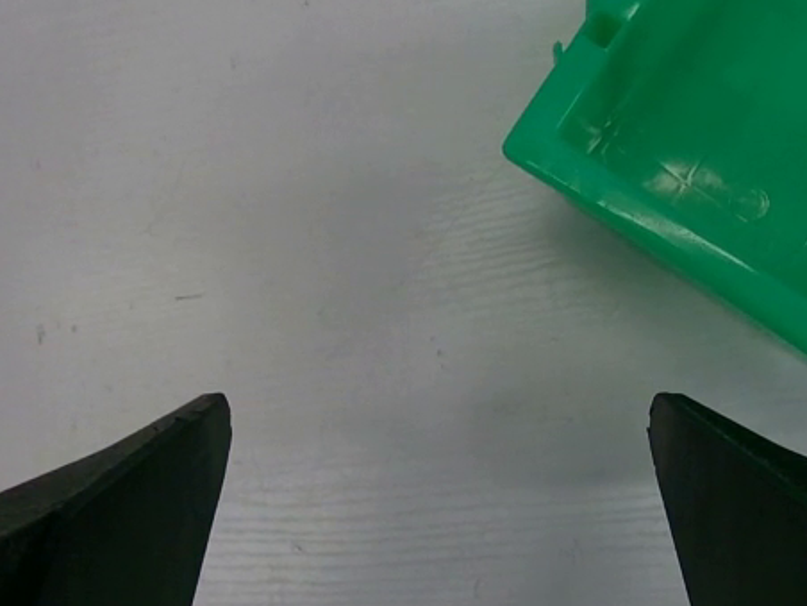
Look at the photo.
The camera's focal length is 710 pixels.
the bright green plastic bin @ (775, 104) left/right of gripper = right
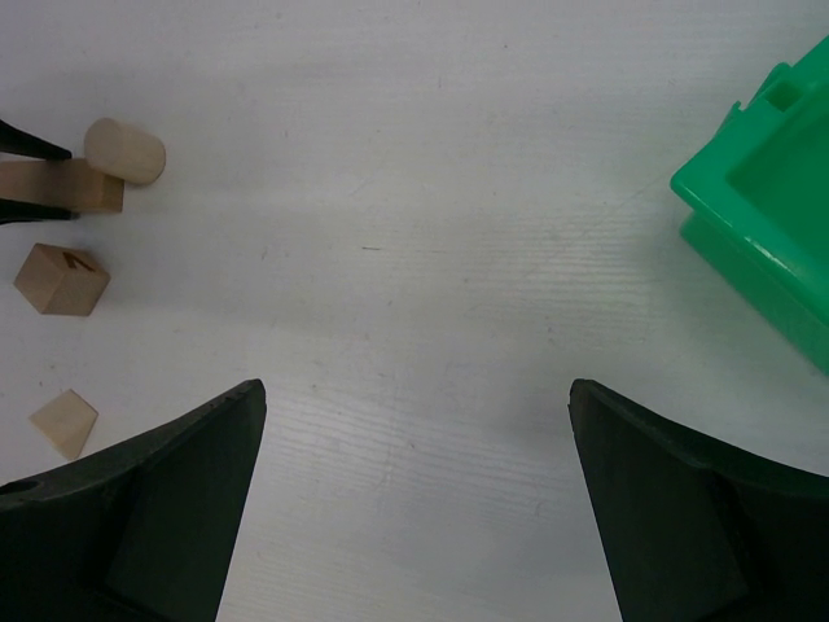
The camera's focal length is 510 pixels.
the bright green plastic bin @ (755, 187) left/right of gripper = right
